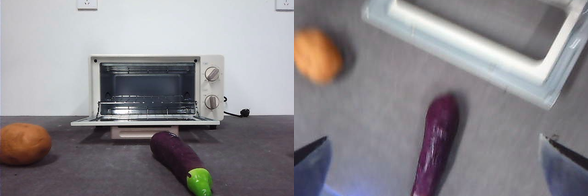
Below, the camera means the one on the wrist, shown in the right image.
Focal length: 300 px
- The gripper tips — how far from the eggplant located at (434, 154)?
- About 26.7 centimetres straight-line.
